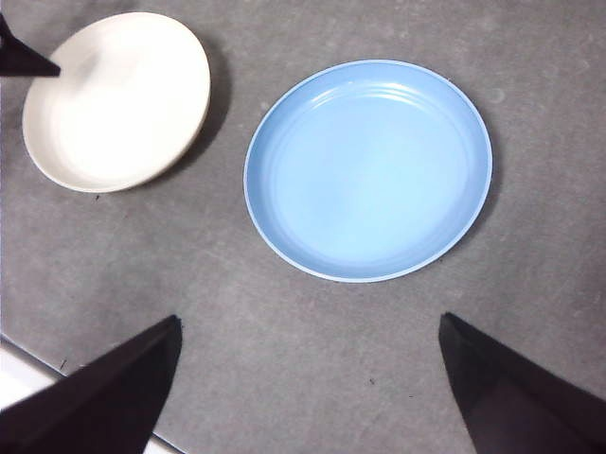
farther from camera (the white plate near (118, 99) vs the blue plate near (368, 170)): white plate
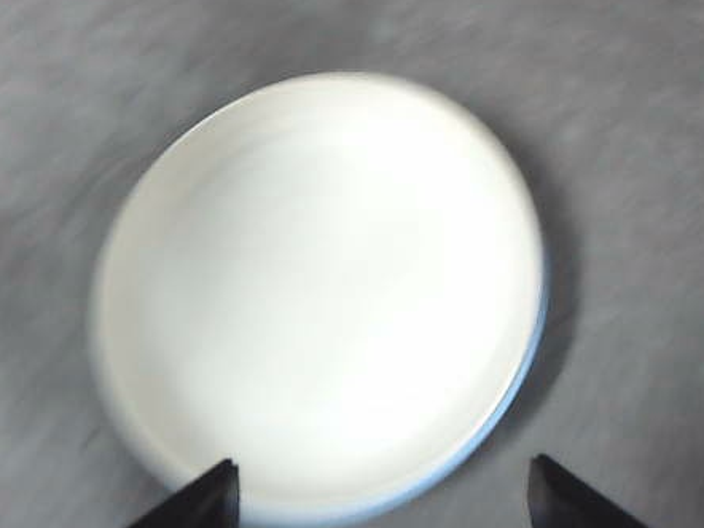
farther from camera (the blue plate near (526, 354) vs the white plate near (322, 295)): white plate
